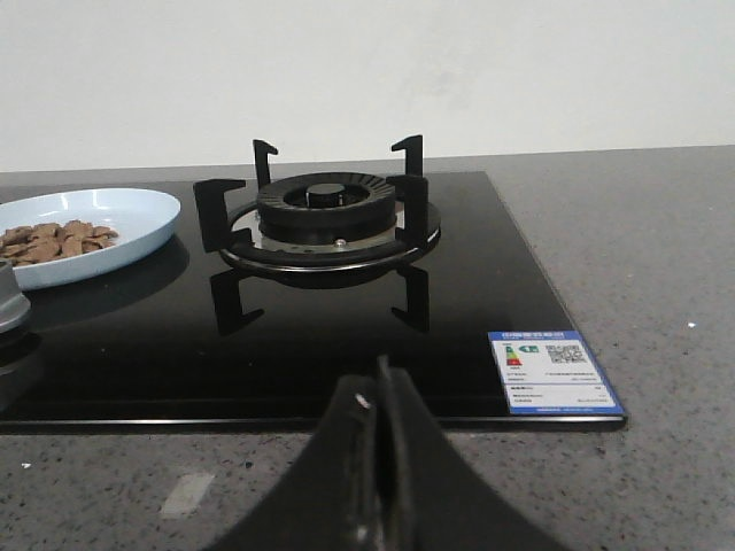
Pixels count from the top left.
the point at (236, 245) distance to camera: 40 centimeters.
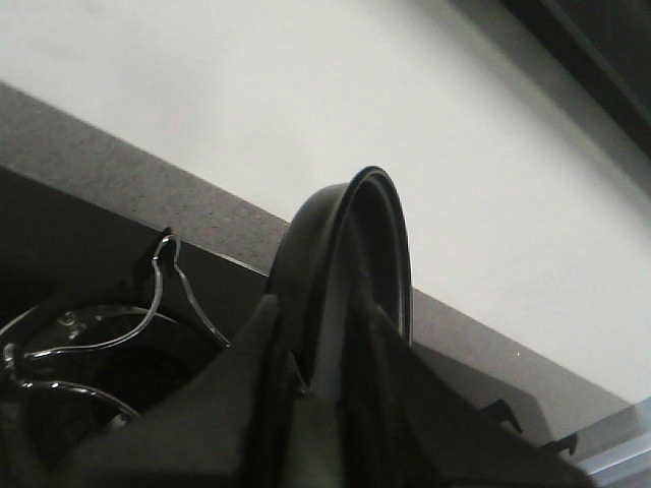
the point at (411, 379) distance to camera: 8 centimeters.
